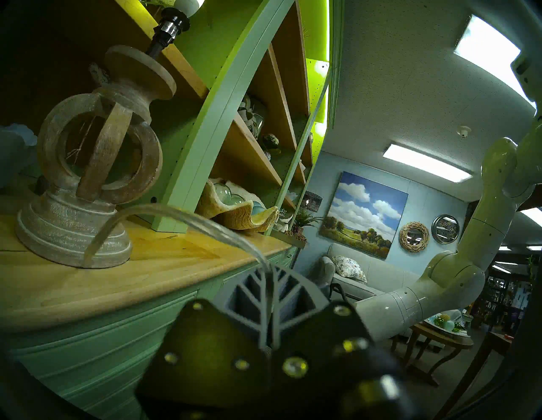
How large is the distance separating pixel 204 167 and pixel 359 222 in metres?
3.687

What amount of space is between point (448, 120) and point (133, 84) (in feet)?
9.551

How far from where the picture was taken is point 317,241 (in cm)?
373.5

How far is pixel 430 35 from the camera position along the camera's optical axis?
1.144 m

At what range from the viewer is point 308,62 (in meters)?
1.435

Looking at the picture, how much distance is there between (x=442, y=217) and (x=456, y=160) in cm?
135.7

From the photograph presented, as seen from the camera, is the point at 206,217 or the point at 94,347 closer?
the point at 94,347

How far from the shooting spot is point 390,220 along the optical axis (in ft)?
11.886

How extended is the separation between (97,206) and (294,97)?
1.263 meters

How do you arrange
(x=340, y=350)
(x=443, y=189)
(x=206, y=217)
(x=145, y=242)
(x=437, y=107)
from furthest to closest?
(x=443, y=189) > (x=437, y=107) > (x=206, y=217) > (x=145, y=242) > (x=340, y=350)

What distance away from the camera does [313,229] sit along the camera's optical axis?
3764mm

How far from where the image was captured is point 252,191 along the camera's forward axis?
1.345 meters

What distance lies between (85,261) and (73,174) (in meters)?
0.100

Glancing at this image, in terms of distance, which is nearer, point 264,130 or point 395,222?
point 264,130

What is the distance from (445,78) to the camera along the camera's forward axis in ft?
4.807

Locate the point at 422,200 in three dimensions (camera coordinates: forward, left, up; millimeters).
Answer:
(3567, -2831, 200)

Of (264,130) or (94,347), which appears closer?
(94,347)

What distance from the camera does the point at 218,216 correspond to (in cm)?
83.1

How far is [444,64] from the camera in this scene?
1337mm

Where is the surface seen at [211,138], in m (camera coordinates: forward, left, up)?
(0.464, 0.135, 0.167)

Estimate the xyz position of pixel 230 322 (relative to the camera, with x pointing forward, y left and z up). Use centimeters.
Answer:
(6.8, 1.4, -3.8)

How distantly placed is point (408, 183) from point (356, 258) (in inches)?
68.98

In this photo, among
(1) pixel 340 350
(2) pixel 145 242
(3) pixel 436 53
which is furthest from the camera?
(3) pixel 436 53
